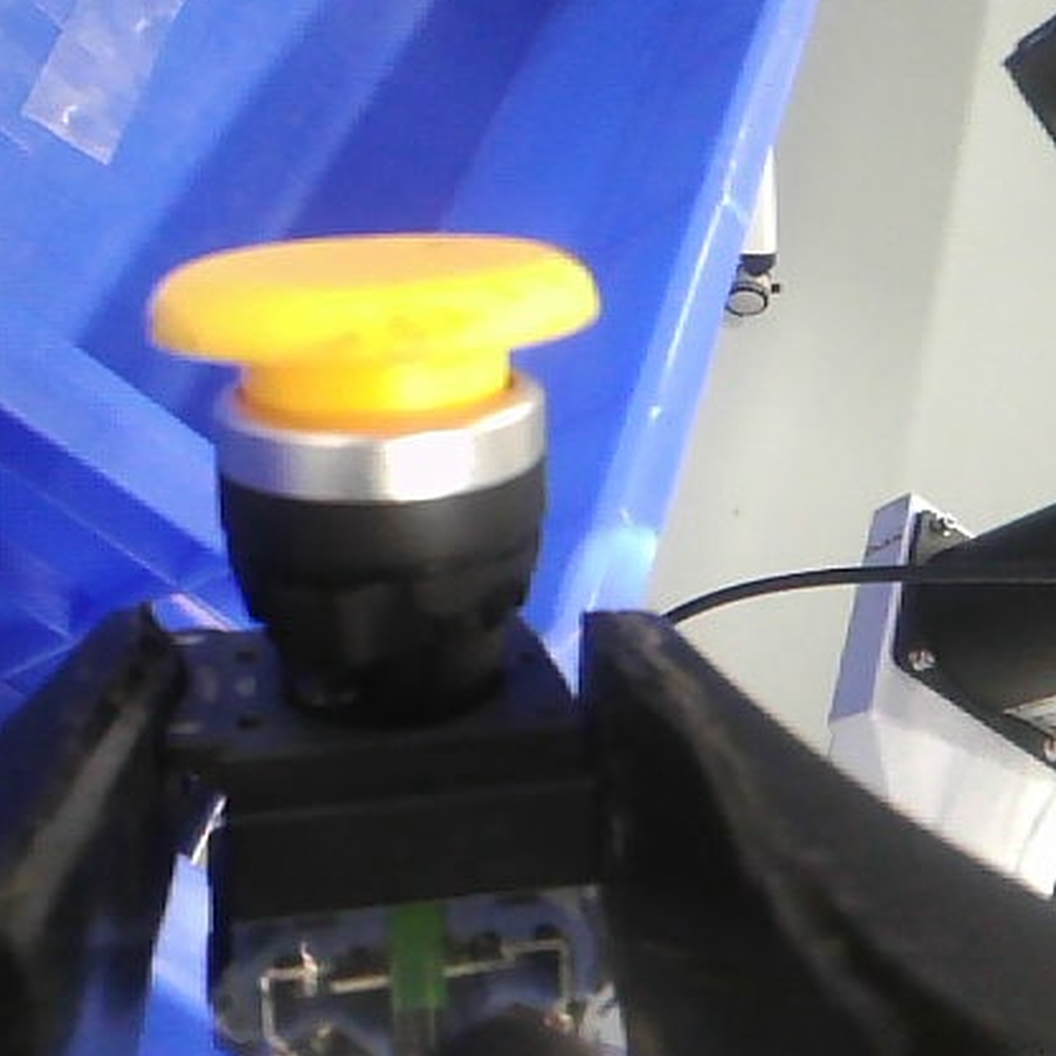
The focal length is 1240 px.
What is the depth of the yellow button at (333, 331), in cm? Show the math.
True size ~ 3.3 cm
Opposite edges: (154, 338), (588, 323)
Apparent size = sqrt((588 - 154)**2 + (338 - 323)**2) = 434 px
Depth = focal length * true size / apparent size = 1240 * 3.3 / 434 = 9.4 cm
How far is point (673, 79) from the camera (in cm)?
35.6
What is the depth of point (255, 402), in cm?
9.6
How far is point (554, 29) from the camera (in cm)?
52.4
